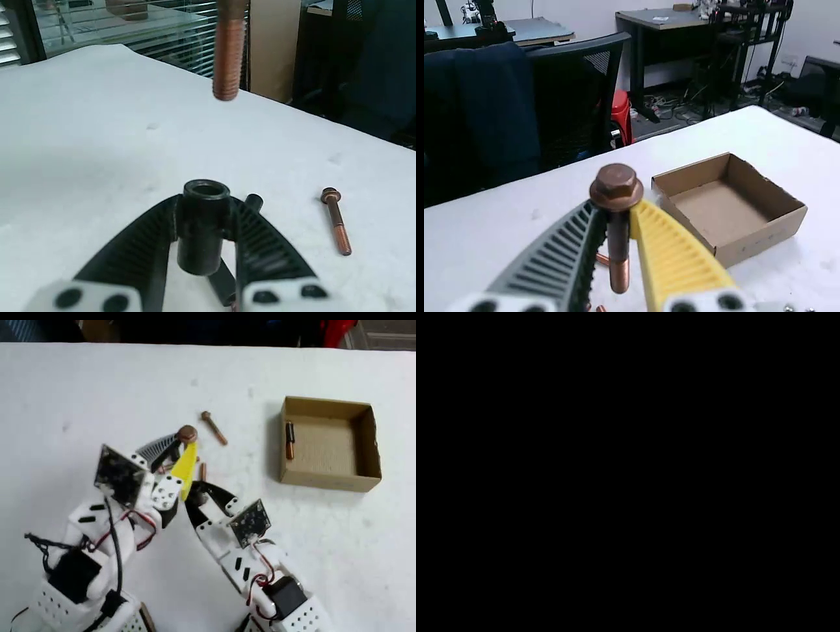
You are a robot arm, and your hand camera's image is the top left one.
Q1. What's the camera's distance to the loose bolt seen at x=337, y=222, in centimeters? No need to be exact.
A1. That's 28 cm.

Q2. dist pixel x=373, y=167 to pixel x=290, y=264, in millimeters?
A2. Estimated: 334 mm.

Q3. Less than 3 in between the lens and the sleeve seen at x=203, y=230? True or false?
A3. false

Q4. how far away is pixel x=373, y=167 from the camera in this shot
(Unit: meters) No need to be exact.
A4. That's 0.37 m.

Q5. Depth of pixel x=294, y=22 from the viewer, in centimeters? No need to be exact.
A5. That's 132 cm.

